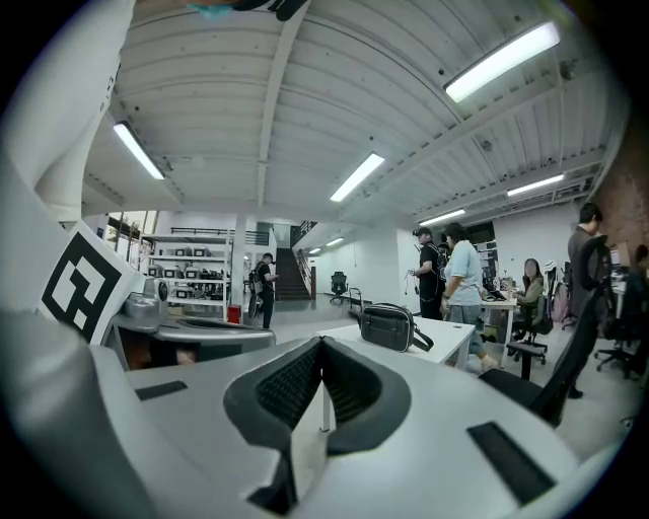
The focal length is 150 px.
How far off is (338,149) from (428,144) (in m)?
1.252

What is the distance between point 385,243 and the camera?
3.917 meters

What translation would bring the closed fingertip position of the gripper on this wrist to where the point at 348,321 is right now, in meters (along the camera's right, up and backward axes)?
(0.614, -1.391, -3.506)

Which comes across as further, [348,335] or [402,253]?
[402,253]

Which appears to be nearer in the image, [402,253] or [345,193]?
[345,193]

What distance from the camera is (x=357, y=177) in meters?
1.888

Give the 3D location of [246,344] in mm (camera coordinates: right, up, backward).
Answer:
(-62, -65, -108)

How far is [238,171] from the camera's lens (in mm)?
2175

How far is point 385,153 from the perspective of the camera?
1.831 metres

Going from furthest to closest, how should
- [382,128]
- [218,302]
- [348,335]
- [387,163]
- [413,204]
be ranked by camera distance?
[413,204] → [218,302] → [387,163] → [382,128] → [348,335]

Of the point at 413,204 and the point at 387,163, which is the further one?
the point at 413,204

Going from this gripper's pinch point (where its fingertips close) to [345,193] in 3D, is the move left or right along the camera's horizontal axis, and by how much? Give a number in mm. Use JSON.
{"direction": "right", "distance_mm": 347}

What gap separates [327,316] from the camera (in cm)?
387.8

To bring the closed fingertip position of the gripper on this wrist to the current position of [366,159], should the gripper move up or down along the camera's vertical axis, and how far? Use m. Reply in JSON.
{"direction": "up", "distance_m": 1.260}

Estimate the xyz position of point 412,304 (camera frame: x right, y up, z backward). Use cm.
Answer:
(233.0, -108.5, -362.8)

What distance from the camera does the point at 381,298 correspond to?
156.85 inches

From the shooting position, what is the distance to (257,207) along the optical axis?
3187mm

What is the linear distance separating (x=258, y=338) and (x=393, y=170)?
2.834 m

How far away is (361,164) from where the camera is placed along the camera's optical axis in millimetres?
1632

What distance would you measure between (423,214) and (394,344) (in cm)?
419.9

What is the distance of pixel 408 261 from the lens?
3705 millimetres

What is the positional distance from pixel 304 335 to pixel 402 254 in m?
2.967

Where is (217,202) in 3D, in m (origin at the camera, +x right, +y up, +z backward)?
(-2.389, 1.381, -2.898)

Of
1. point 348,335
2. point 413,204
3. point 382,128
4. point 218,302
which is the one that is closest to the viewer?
point 348,335

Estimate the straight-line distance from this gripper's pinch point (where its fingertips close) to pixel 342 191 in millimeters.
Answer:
2444

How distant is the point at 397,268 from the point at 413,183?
6.489 ft

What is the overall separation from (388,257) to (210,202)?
455.6 cm
